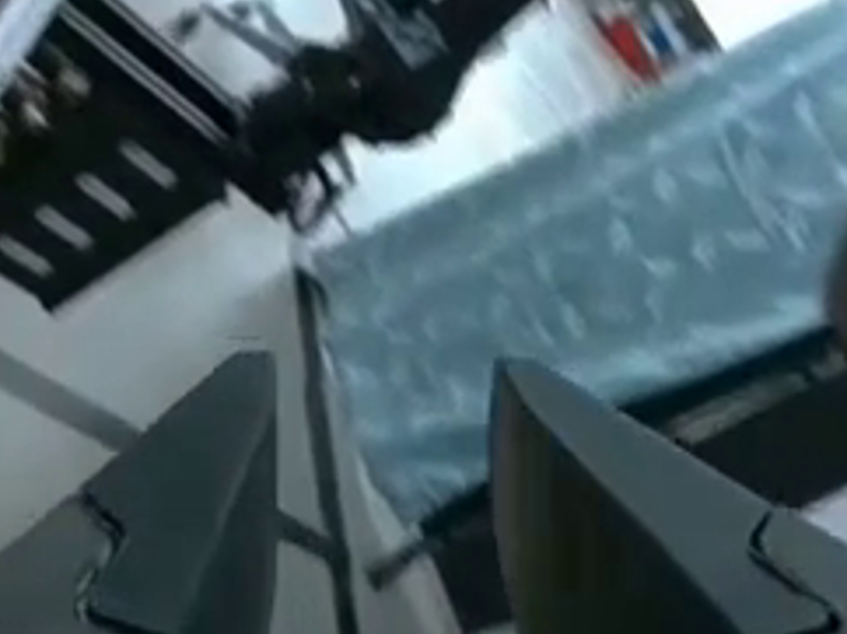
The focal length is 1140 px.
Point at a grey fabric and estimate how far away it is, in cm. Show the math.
Position in the image: (624, 260)
Edges: (662, 88), (786, 335)
Span in the image = √((786 − 662)² + (335 − 88)²) = 276 px
True span ≈ 60.5 cm
Distance from the camera = focal length × true span ÷ span in the image = 1140 × 60.5 ÷ 276 = 249.9 cm
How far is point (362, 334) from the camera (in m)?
2.841
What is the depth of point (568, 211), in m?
2.562
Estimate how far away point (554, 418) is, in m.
0.087
